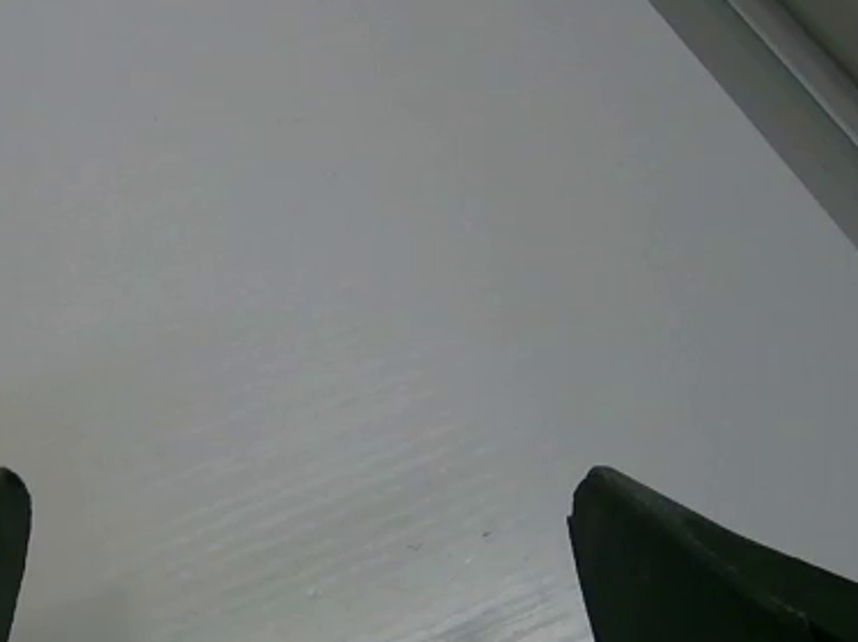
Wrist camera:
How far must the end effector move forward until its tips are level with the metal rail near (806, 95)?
approximately 0.177 metres

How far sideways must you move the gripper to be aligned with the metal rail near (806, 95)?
right 0.167 metres

